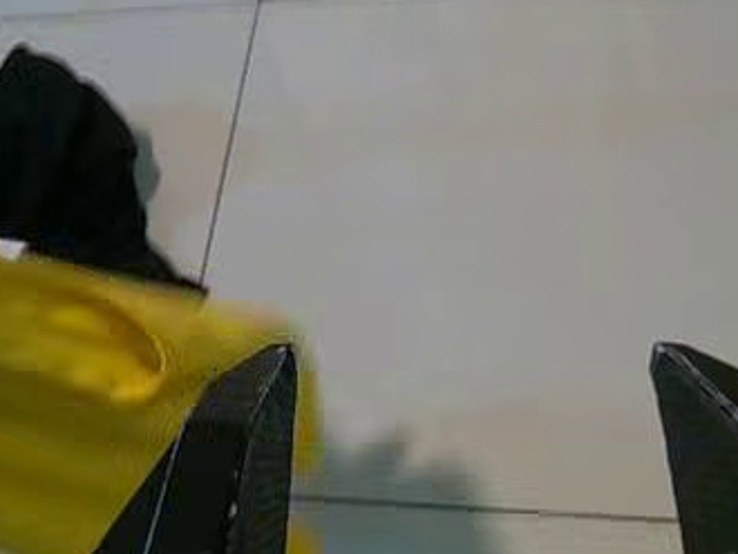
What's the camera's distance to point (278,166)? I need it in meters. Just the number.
0.939
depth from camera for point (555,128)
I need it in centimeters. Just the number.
88.2
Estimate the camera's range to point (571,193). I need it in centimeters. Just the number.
85.1
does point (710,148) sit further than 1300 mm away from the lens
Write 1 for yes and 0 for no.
0
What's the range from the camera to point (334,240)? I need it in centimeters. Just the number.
89.0
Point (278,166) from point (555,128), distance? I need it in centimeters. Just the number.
28.3
